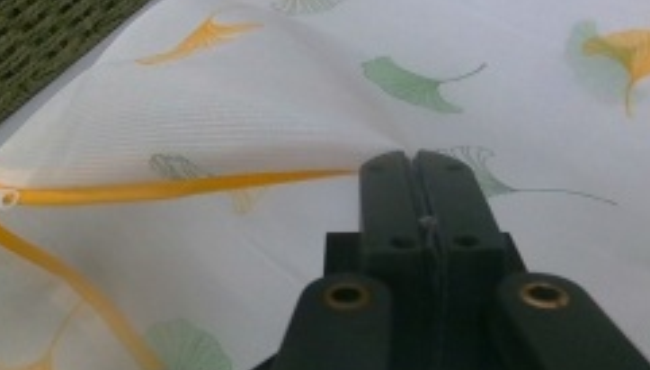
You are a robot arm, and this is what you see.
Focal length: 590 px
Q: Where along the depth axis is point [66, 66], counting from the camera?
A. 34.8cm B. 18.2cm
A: A
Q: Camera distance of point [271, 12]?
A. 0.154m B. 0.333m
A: B
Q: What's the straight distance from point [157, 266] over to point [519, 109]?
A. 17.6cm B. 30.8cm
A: A
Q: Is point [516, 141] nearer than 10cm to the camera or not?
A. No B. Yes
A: A
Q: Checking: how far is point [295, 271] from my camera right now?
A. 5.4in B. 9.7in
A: B
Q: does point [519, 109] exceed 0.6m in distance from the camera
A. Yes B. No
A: B
